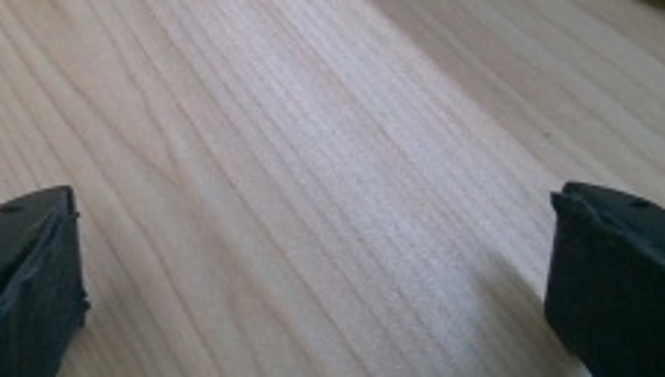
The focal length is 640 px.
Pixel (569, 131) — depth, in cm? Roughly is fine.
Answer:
Estimated at 13 cm.
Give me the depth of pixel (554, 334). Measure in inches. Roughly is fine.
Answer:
4 in from the camera.
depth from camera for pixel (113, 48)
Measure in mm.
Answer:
The depth is 123 mm.
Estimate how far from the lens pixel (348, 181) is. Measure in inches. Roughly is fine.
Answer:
Close to 5 in.
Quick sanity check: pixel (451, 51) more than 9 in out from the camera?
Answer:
No
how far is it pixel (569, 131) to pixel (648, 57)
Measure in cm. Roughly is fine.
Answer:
Close to 3 cm.
